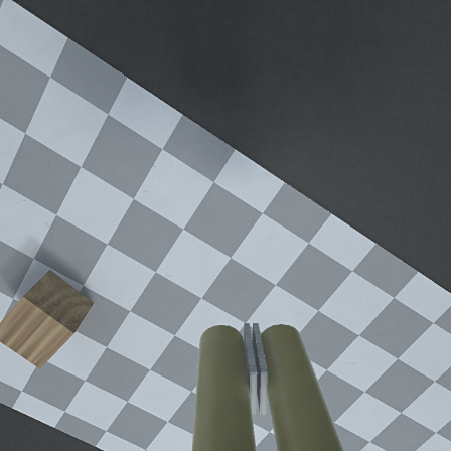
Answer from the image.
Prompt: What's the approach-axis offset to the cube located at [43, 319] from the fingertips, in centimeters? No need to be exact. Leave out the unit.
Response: 7

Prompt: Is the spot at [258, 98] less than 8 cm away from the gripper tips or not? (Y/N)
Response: N.

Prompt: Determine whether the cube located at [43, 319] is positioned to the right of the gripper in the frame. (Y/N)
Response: N.

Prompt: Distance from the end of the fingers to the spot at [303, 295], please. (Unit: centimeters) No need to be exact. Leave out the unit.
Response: 11

